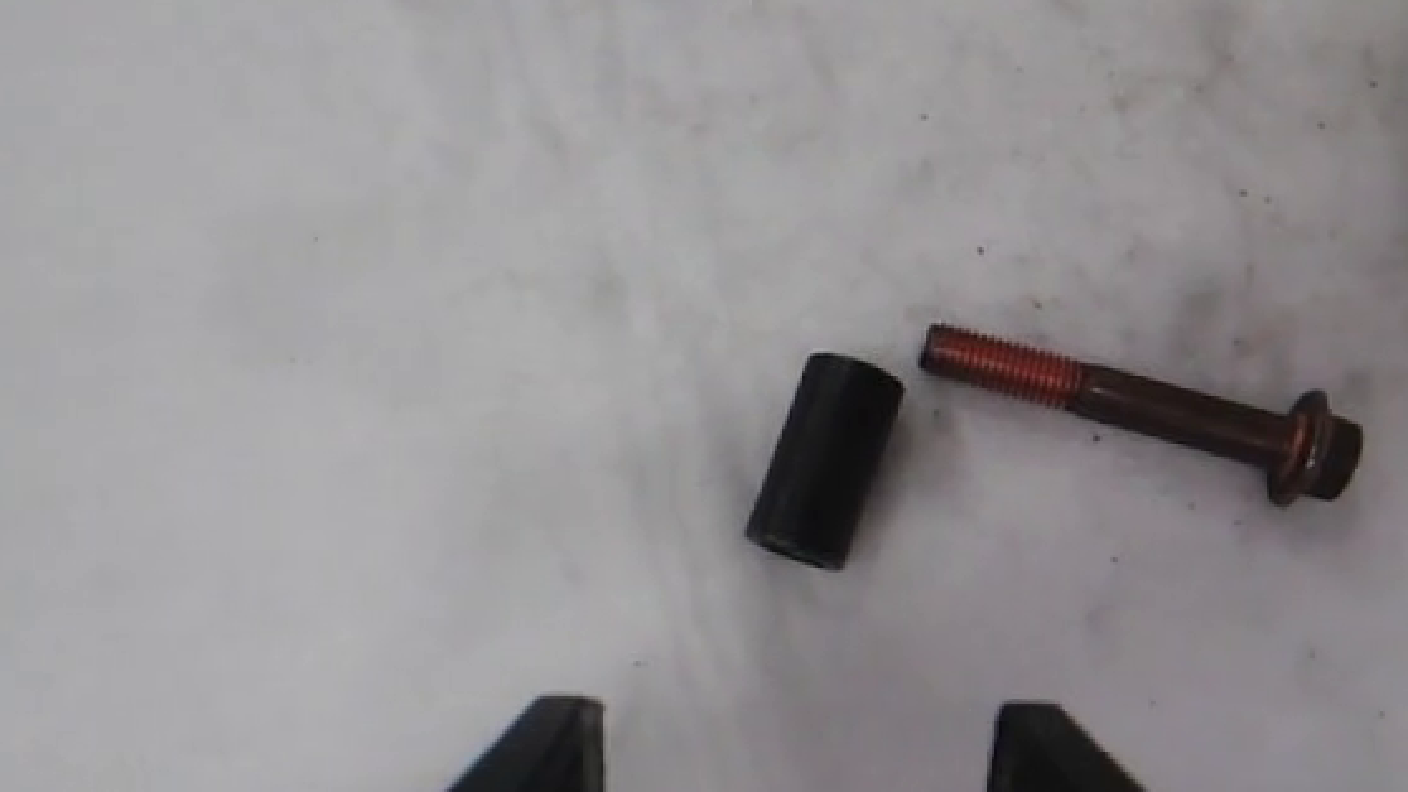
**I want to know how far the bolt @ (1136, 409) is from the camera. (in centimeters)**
I'd say 21.1 centimeters.

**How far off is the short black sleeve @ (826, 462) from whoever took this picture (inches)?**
The depth is 8.0 inches.

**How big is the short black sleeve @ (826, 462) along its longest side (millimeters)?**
That's around 35 millimeters.

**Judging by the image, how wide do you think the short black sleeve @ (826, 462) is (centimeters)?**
Approximately 1.7 centimeters.

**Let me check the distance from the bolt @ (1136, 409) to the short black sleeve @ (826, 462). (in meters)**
My estimate is 0.054 meters.

